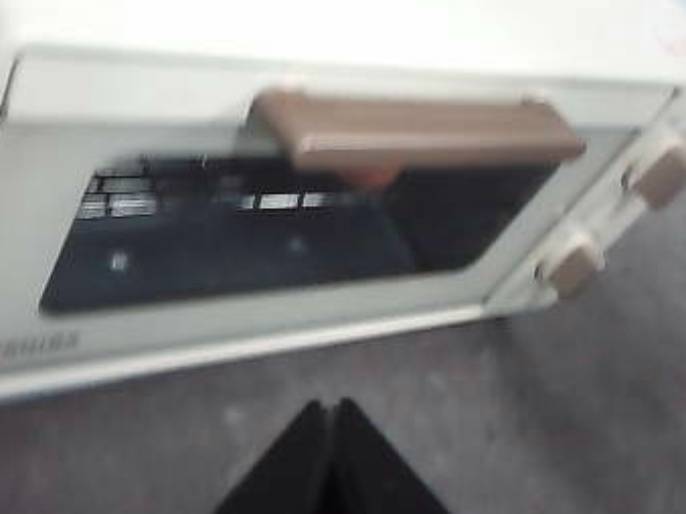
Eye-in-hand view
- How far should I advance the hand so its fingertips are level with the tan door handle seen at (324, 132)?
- 158 mm.
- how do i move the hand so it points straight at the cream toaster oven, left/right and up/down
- Left by 35 mm / up by 18 mm.
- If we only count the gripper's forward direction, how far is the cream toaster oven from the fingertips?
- 152 mm.
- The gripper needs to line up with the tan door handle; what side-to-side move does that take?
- Left by 3 mm.
